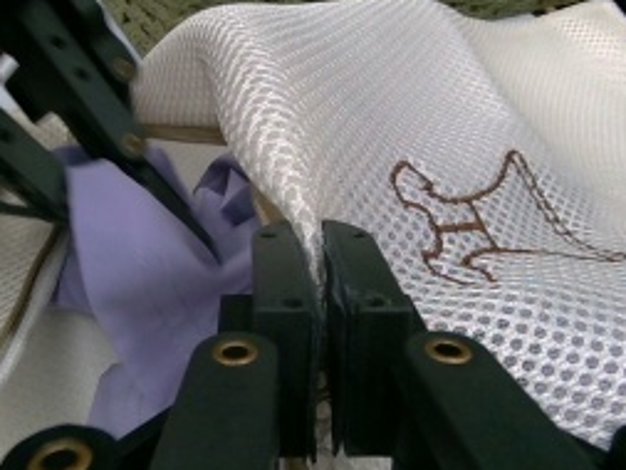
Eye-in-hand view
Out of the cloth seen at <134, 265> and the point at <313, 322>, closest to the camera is the point at <313, 322>.
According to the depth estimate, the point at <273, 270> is 9 centimetres from the camera.
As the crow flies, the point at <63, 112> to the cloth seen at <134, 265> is 6 centimetres.
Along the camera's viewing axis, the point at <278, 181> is 12 centimetres out.
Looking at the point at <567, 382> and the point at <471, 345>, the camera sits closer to the point at <471, 345>.
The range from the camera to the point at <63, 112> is 15 centimetres.
